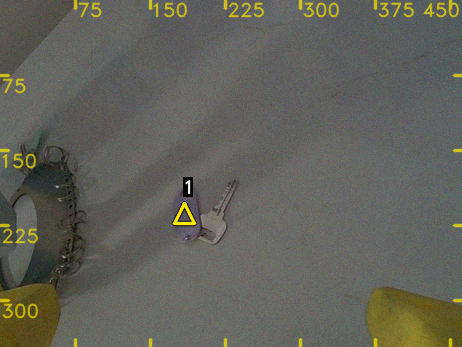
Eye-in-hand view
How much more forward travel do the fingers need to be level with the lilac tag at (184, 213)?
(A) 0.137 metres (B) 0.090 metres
A
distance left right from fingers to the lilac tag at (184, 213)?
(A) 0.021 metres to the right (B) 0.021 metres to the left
B
